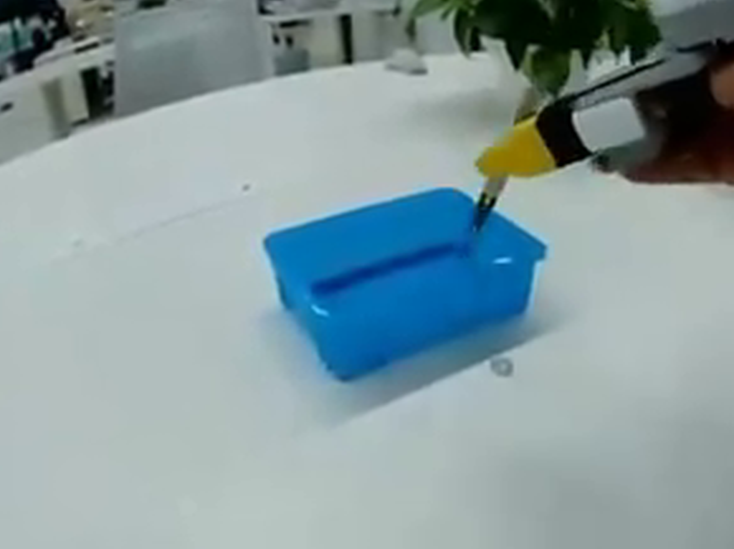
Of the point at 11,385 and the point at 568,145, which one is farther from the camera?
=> the point at 11,385
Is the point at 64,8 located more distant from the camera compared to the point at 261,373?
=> yes
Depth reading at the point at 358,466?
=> about 27.9cm
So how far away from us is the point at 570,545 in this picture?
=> about 22.7cm
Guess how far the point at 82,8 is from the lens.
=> about 406.6cm
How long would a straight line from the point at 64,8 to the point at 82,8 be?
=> about 18.2cm
